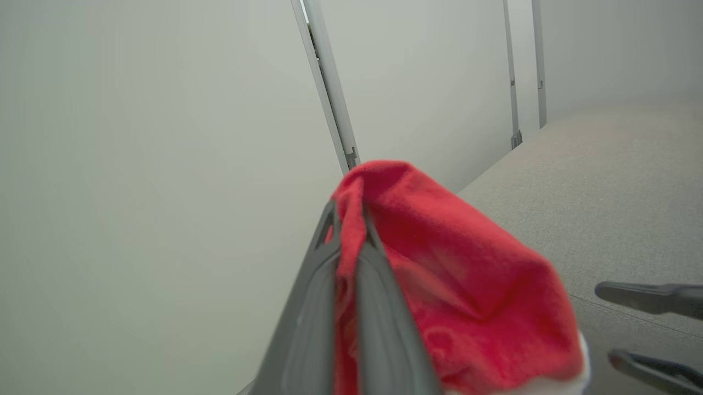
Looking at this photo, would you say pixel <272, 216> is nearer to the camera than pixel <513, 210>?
no

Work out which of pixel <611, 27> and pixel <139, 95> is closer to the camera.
pixel <139, 95>

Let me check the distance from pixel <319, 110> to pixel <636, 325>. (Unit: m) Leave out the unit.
0.689

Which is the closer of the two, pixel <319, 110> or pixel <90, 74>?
pixel <90, 74>

